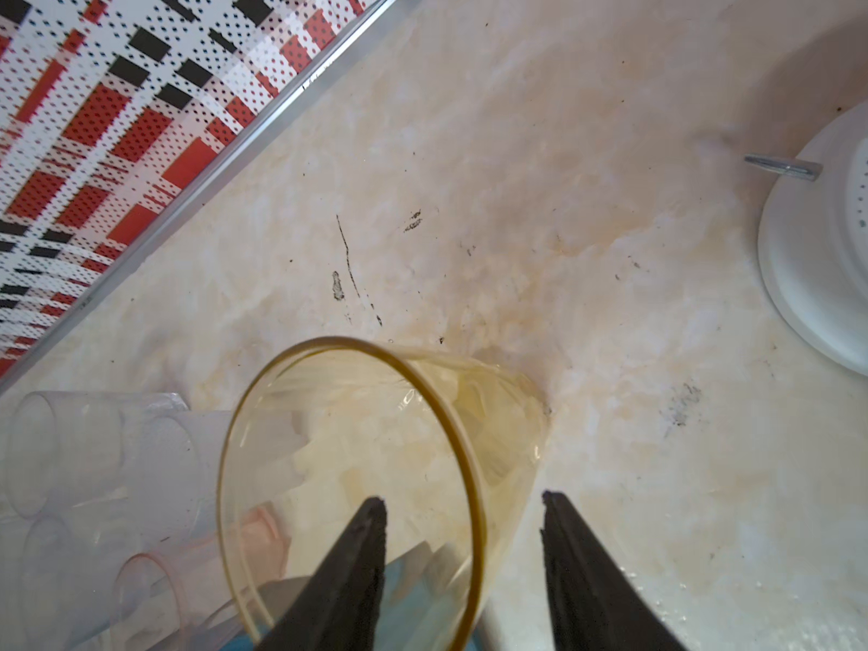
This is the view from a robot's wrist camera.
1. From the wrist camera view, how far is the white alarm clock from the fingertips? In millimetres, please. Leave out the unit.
162
